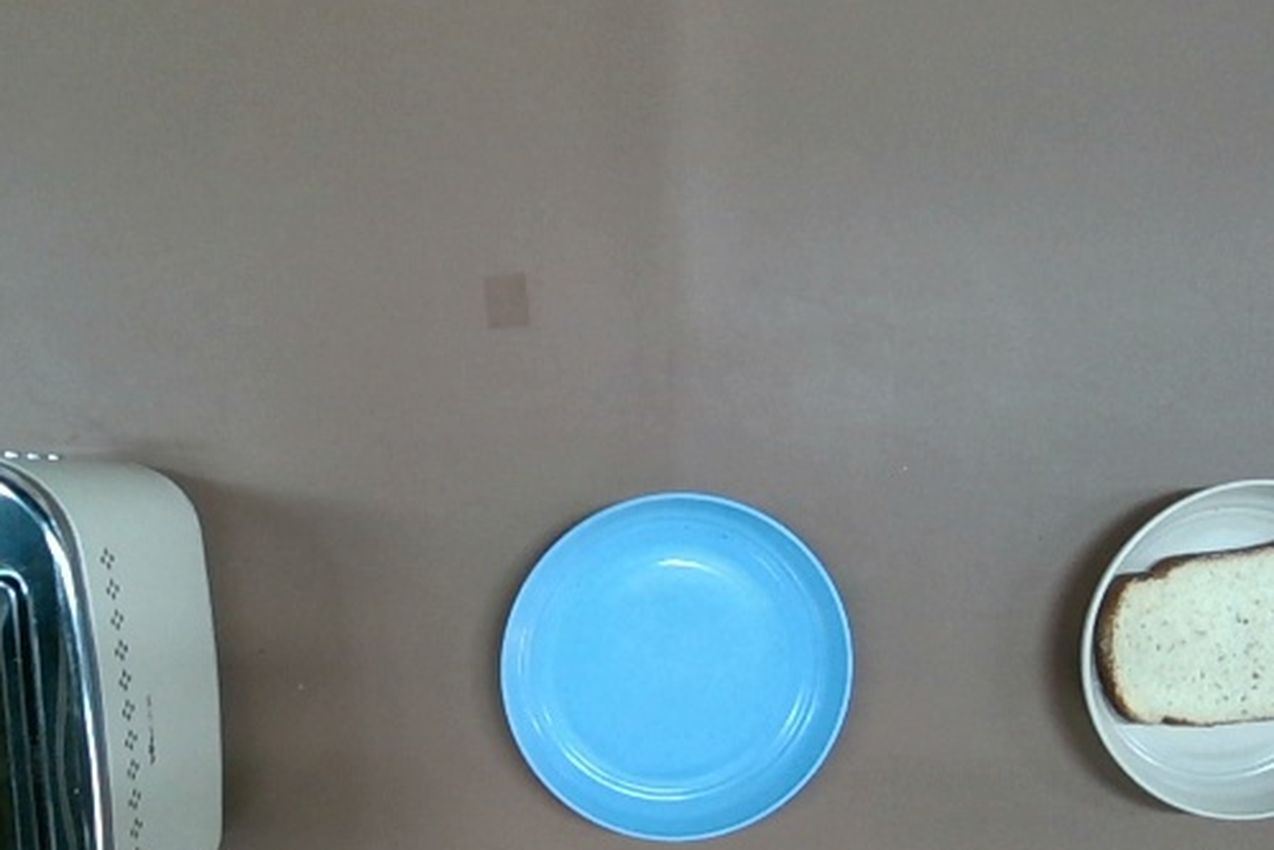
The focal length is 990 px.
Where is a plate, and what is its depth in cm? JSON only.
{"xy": [677, 636], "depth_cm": 57.0}
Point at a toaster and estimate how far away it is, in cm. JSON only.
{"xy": [24, 588], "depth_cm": 38.7}
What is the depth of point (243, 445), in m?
0.560
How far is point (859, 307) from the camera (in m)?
0.562
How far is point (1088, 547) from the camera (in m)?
0.578
